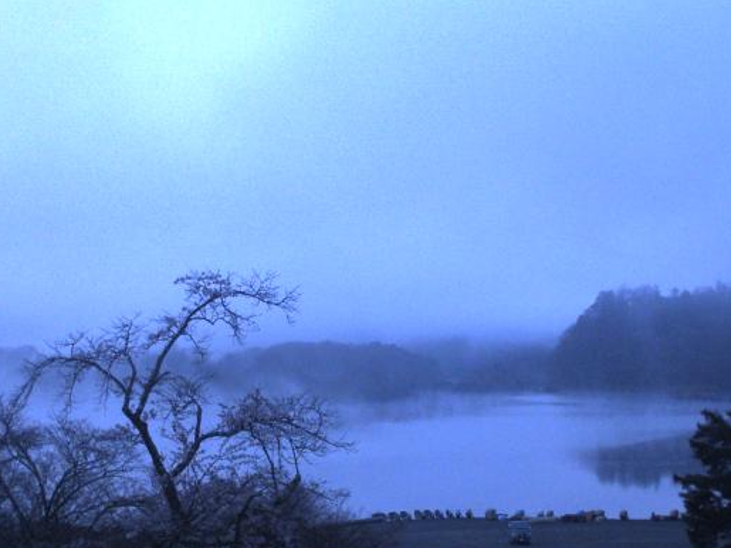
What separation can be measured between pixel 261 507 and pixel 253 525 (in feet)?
0.53

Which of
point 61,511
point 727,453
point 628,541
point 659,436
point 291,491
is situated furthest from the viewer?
point 659,436

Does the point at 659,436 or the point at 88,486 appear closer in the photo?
the point at 88,486

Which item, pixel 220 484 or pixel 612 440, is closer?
pixel 220 484

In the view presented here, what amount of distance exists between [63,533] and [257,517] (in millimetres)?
3391

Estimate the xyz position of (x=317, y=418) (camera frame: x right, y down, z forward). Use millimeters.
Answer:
(-357, 1066, 7038)

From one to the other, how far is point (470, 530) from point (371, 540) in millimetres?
17716

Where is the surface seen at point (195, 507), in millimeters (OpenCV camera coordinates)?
(-1271, 1743, 7093)

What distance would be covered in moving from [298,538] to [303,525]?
115 mm

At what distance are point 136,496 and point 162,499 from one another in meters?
0.61

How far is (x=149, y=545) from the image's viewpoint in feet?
23.2

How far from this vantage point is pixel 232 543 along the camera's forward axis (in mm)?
6791

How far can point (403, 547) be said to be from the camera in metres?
25.9

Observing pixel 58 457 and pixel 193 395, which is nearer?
pixel 193 395

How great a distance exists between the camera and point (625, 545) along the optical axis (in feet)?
85.9

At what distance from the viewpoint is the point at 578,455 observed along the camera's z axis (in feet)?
199

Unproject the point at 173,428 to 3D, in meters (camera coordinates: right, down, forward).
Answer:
(-1.45, 1.17, 7.22)

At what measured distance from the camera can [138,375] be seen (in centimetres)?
727

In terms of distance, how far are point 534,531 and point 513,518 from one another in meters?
4.13

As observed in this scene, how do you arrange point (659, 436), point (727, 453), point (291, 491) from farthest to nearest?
1. point (659, 436)
2. point (727, 453)
3. point (291, 491)

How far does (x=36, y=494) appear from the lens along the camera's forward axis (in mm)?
10573

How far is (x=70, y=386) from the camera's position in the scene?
7.14 metres

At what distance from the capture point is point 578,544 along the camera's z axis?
27297 mm
